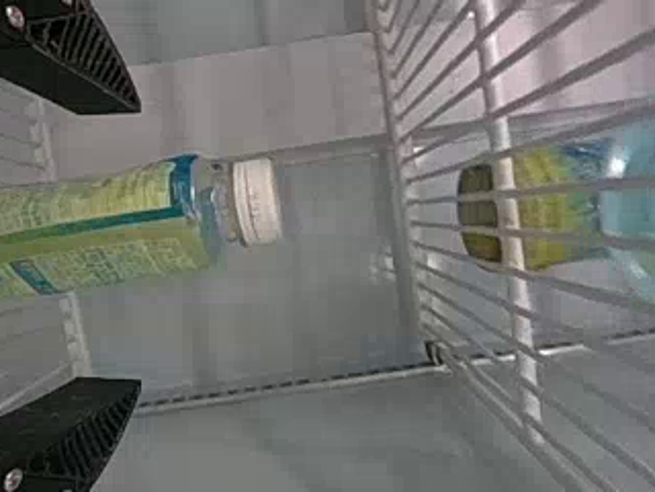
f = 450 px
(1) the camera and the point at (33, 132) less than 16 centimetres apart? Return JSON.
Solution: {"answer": false}
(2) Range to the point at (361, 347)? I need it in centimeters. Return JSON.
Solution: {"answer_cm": 37.9}
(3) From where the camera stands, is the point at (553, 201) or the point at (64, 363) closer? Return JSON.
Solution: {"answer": "point at (553, 201)"}
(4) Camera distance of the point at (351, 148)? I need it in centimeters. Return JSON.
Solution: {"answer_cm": 37.0}
